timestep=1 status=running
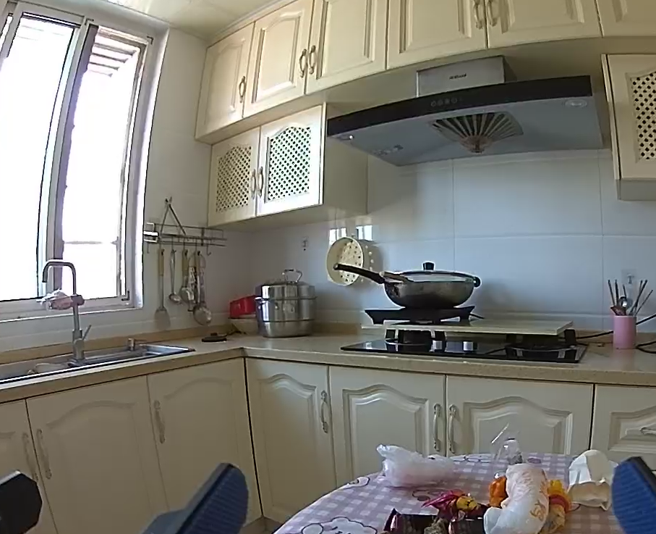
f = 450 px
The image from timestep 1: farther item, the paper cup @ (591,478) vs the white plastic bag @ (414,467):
The white plastic bag.
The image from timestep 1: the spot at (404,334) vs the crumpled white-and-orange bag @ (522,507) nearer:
The crumpled white-and-orange bag @ (522,507).
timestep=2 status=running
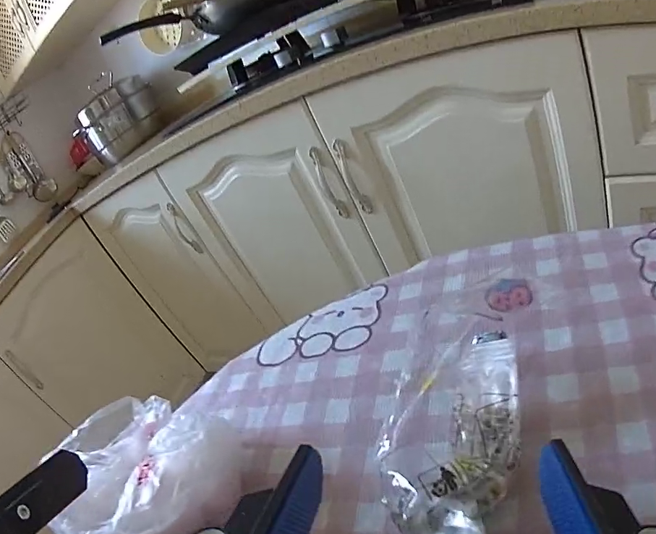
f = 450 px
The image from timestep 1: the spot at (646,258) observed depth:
130.0 cm.
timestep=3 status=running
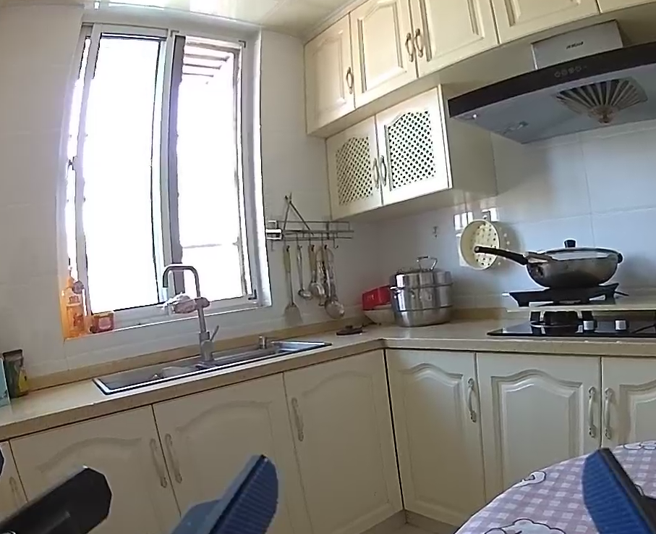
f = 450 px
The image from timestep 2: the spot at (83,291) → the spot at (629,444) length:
127.7 cm.
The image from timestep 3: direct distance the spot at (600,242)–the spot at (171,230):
174.1 cm.
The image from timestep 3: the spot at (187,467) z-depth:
112.3 cm.
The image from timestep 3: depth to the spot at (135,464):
103.8 cm.
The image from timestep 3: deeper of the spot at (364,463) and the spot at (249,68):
The spot at (249,68).
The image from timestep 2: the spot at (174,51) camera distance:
133.3 cm.
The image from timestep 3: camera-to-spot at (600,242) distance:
146.7 cm.
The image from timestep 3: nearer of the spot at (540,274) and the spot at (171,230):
The spot at (540,274).
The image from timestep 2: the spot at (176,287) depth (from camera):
117.9 cm.
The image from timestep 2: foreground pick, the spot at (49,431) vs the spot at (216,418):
The spot at (216,418).
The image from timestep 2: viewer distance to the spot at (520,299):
19.0 cm.
